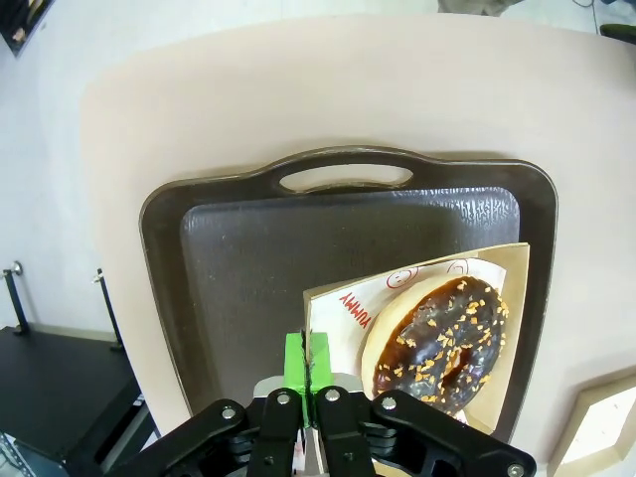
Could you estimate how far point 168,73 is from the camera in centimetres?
22.7

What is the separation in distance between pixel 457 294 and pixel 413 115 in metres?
0.126

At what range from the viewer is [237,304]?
0.875ft

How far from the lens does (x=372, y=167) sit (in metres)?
0.226

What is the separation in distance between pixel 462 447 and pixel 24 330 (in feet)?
6.363

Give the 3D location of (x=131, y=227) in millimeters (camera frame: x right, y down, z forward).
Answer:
(-149, -13, 264)

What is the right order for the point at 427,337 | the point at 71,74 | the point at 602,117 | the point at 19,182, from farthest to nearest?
1. the point at 19,182
2. the point at 71,74
3. the point at 602,117
4. the point at 427,337

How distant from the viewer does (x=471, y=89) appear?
0.701ft

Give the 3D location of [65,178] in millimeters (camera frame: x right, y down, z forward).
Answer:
(-960, -246, 1121)

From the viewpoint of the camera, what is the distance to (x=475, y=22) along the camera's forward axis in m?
0.200

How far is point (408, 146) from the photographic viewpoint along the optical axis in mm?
229

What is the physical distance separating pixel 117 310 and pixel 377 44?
304 mm

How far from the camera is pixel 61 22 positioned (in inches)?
37.64

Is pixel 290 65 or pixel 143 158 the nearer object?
pixel 290 65

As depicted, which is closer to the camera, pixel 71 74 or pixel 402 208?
pixel 402 208

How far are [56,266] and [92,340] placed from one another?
1.140ft

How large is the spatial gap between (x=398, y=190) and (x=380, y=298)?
0.098m

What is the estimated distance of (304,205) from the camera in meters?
0.242

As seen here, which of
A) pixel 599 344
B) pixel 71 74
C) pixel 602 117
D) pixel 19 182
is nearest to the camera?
pixel 602 117

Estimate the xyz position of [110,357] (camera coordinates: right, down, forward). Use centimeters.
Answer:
(-76.7, 42.5, 114.0)

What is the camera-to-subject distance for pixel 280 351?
27.5 cm

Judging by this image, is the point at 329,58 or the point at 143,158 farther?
the point at 143,158

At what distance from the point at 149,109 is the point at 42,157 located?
4.357ft
